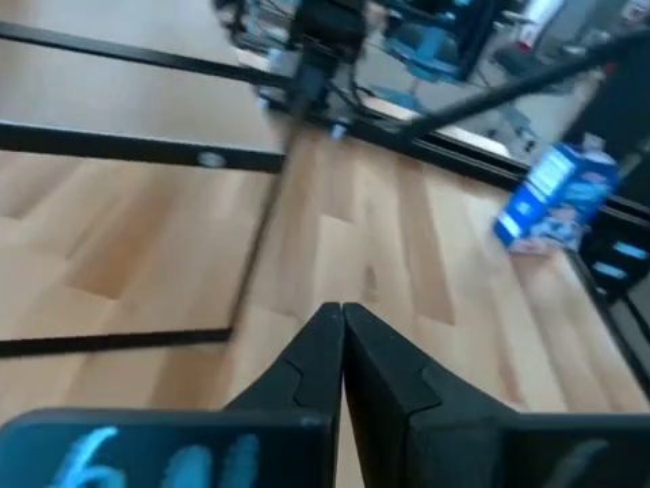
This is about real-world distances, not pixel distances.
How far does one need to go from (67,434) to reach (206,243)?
0.334m

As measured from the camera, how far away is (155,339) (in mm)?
277

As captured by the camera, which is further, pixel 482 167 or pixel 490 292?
pixel 482 167

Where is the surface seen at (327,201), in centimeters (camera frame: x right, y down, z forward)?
(0.2, -4.5, 46.7)

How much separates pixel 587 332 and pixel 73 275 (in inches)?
18.25

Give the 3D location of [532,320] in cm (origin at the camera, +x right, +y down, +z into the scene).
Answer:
(20.0, 7.4, 43.0)

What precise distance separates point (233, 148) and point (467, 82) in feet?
9.679

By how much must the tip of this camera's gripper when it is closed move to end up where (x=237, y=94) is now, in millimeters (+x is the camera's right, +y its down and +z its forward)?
(-54, -102, 130)

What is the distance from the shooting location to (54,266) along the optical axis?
29.2 centimetres

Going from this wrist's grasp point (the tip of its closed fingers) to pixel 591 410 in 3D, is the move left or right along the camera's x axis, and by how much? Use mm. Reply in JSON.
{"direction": "right", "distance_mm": 213}

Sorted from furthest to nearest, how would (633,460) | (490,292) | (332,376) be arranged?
1. (490,292)
2. (332,376)
3. (633,460)

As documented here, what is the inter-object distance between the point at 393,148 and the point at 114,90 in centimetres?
46.5

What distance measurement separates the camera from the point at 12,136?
15.9 centimetres

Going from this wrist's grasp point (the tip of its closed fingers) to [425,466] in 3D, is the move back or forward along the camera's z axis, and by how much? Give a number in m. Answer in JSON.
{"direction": "back", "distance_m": 0.055}

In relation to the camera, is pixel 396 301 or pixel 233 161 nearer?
pixel 233 161

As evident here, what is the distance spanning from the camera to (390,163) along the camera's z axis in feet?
1.928

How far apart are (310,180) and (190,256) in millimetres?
189

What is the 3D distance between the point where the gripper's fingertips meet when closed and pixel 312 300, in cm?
24.3

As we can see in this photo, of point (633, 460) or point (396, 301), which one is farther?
point (396, 301)

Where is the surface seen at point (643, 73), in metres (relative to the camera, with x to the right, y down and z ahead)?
(0.379, -0.202, 0.535)

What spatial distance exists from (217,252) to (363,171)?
0.253m

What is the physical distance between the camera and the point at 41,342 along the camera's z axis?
0.250m

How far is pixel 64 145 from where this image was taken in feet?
0.550

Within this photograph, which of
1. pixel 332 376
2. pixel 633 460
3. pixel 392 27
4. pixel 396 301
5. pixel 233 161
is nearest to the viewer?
pixel 633 460

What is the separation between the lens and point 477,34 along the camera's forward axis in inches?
101.27

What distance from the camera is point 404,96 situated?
3.105 m

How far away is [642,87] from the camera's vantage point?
21.43 inches
